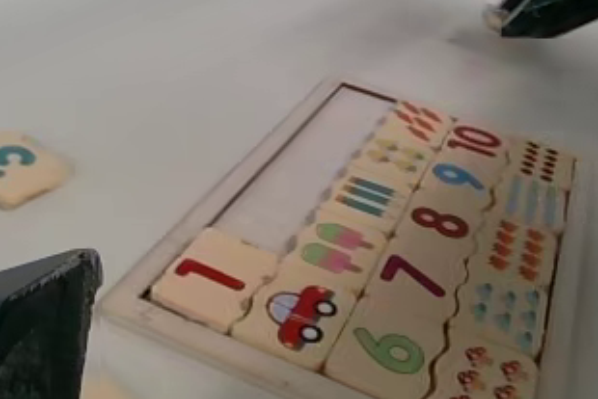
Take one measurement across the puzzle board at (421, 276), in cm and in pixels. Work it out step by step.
Real size ≈ 13.0 cm
Edges: (201, 201), (572, 328)
Size in the image = √((572 − 201)² + (328 − 201)²) = 392 px
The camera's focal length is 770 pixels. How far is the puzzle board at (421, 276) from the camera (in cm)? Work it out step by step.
Distance from the camera = focal length × real size ÷ size in the image = 770 × 13.0 ÷ 392 = 25.5 cm
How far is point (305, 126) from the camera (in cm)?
33.2
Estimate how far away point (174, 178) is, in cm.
28.2
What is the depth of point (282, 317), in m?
0.22
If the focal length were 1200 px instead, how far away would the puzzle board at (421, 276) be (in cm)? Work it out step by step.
Distance from the camera = focal length × real size ÷ size in the image = 1200 × 13.0 ÷ 392 = 39.8 cm
